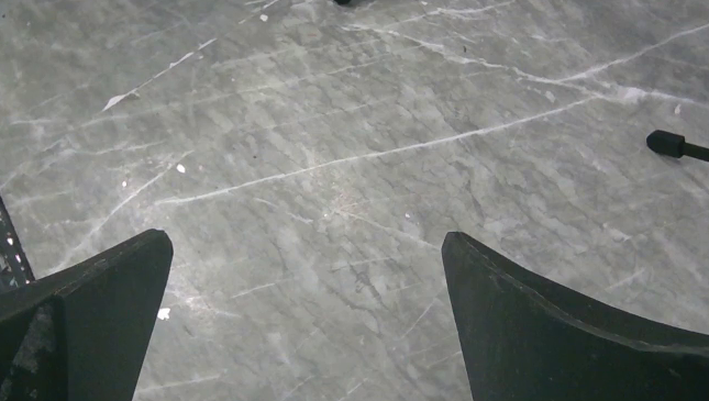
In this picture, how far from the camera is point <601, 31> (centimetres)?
36.3 cm
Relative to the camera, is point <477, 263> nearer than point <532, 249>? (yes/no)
Yes
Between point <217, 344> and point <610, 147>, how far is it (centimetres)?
30.0 cm
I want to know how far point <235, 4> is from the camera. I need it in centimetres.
39.0 cm
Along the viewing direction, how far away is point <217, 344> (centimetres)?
31.7 cm
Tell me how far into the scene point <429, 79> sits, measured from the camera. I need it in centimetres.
36.1 cm
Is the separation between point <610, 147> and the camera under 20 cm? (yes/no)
No
